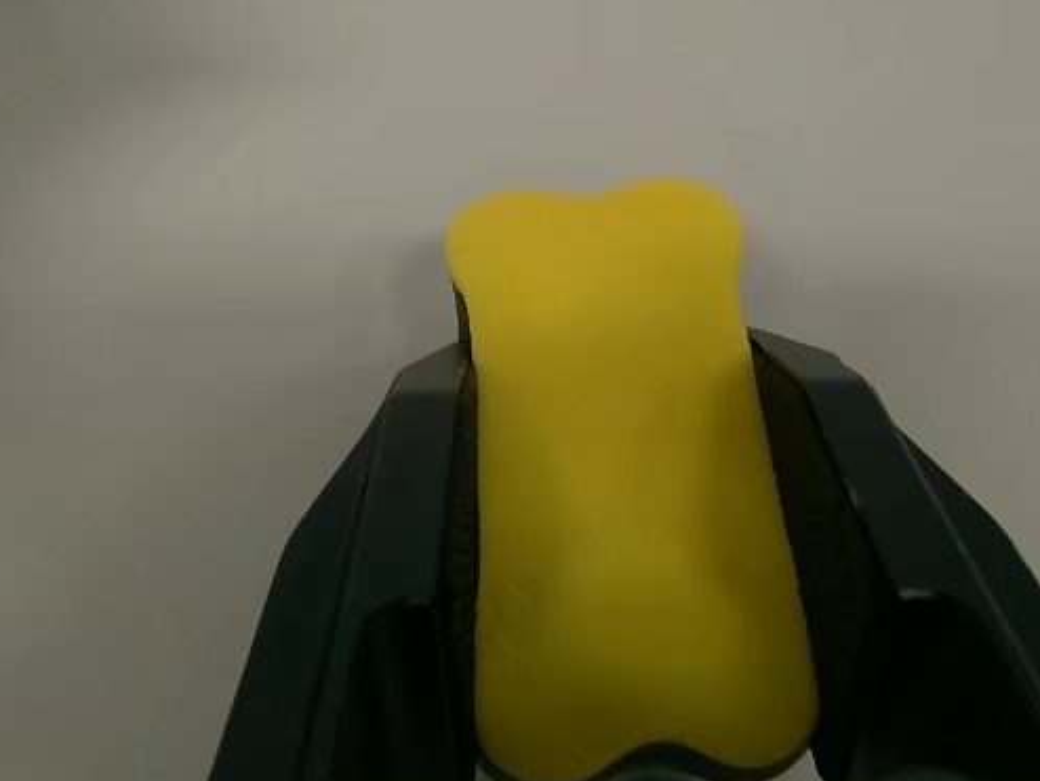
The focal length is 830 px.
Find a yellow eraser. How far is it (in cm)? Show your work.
Pixel: (622, 506)
Edge pixels: (614, 191), (649, 743)
Span in the image = √((649 - 614)² + (743 - 191)²) = 553 px
True span ≈ 6.0 cm
Depth = focal length · true span / span in the image = 830 · 6.0 / 553 = 9.0 cm
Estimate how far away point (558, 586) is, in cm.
7.8
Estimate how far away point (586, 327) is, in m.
0.09
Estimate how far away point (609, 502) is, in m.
0.08
